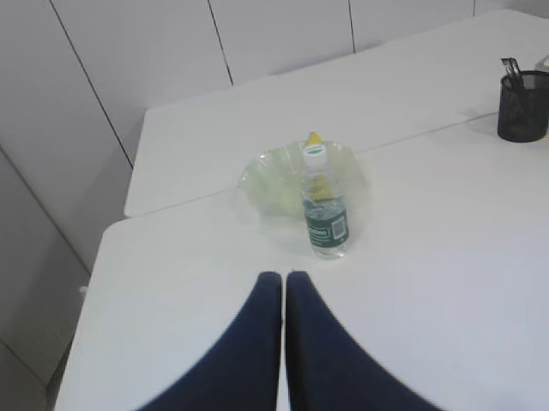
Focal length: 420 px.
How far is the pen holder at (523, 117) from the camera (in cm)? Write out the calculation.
True span ≈ 12.7 cm
Opposite edges: (523, 72), (523, 141)
Span in the image = 141 - 72 = 69 px
Depth = focal length * true span / span in the image = 420 * 12.7 / 69 = 77.3 cm
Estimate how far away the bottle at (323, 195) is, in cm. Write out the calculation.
True span ≈ 5.1 cm
Opposite edges: (303, 200), (340, 191)
Span in the image = sqrt((340 - 303)^2 + (200 - 191)^2) = 38 px
Depth = focal length * true span / span in the image = 420 * 5.1 / 38 = 56.4 cm
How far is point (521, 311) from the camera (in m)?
0.492
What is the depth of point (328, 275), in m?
0.598
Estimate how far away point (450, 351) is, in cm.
47.0
